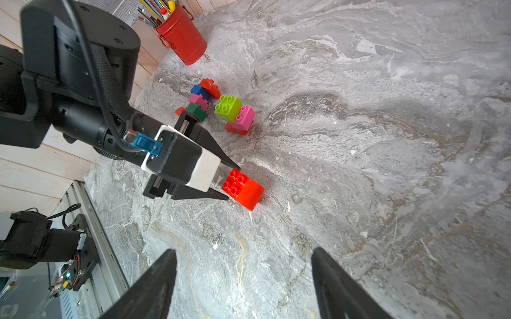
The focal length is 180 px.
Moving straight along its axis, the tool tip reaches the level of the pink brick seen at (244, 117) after 21 cm.
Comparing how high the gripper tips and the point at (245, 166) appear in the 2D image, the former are lower.
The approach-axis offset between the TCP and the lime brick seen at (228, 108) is 21 cm.
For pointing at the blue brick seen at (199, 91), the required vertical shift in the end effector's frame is up.
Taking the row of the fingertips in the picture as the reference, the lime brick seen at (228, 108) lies above it.
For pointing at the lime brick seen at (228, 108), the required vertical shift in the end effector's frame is up.
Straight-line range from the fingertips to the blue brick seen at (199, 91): 37 cm.
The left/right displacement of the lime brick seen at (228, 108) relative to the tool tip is 3 cm left.
